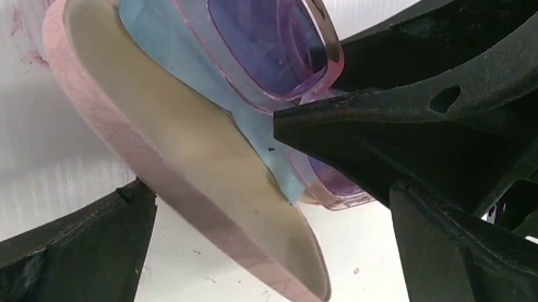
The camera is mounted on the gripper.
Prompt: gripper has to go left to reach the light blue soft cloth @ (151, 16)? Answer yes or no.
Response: Yes.

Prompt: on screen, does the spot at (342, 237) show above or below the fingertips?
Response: Below.

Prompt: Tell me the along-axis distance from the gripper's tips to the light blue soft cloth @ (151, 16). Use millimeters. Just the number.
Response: 50

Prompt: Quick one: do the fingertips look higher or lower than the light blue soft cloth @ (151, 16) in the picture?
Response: Lower.

